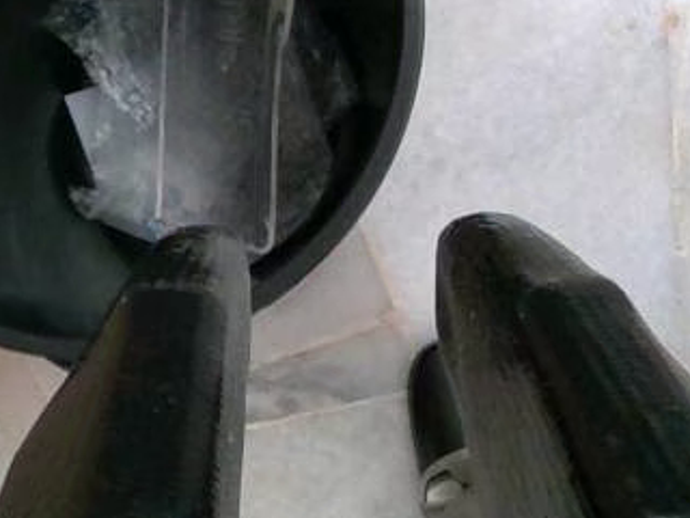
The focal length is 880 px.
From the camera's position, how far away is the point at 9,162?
51.0 centimetres

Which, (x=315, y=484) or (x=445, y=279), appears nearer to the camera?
(x=445, y=279)

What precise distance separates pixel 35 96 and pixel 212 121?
11.4 centimetres

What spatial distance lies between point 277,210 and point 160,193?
0.252 feet

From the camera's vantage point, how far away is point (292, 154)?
1.753 ft

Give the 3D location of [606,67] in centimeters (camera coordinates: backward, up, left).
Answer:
(-60.1, 13.1, -17.8)

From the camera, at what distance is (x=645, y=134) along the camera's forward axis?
59.9 cm

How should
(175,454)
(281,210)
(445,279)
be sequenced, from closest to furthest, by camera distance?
(175,454) < (445,279) < (281,210)

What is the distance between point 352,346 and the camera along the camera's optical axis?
0.613 metres

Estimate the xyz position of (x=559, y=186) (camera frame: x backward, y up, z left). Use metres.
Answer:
(-0.602, 0.050, -0.144)

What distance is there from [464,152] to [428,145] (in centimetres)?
2.5

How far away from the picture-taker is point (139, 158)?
1.815 feet

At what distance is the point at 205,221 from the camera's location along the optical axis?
1.798 ft

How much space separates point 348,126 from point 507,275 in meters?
0.435

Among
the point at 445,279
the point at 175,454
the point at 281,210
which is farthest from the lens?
the point at 281,210

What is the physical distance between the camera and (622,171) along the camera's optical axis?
600 mm

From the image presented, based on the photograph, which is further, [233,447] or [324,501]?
[324,501]

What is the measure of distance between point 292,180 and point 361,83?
7.9cm

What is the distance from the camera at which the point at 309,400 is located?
61.7cm

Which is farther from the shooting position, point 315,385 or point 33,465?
point 315,385

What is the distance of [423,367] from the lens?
0.593 metres

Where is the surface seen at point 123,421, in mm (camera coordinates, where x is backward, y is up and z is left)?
(-61, -11, 16)

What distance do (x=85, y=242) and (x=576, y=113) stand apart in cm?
33.8
